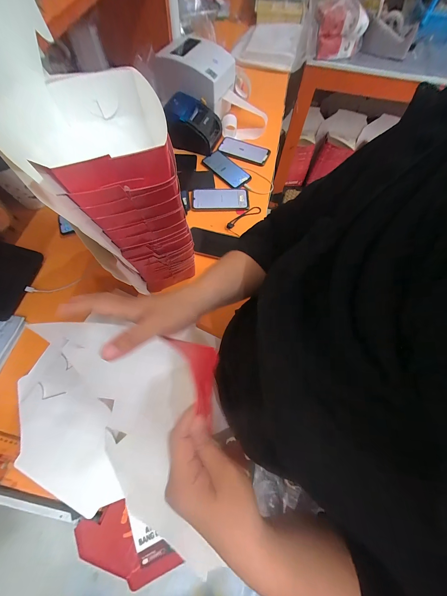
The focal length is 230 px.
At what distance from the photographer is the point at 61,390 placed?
440 mm

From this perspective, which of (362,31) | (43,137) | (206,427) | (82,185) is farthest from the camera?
(362,31)

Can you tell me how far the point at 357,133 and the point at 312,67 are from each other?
0.457m

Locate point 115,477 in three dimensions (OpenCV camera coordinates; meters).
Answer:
(-0.184, 0.307, 0.387)

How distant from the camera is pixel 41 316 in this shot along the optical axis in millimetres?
521

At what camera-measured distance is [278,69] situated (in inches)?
35.58

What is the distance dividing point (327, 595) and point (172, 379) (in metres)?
0.246

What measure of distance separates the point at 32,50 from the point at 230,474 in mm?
503

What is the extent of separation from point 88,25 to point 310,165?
1207 millimetres

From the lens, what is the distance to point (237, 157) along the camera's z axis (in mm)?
752

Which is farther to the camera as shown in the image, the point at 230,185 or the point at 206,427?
the point at 230,185

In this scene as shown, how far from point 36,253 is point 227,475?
661 mm

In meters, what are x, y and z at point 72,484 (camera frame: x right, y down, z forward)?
(-0.252, 0.312, 0.378)

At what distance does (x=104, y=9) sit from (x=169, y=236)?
0.701 meters

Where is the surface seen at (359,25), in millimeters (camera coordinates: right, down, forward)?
(486, -972, 807)

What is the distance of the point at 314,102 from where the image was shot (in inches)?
49.73

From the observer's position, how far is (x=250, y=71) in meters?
0.950

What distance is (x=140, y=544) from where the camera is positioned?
14.30 inches

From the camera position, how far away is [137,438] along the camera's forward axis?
1.182 feet

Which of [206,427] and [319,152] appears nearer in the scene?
[206,427]

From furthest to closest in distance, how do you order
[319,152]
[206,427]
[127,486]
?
[319,152], [127,486], [206,427]

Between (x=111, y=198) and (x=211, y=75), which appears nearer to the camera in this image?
(x=111, y=198)

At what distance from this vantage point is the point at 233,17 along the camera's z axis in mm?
947
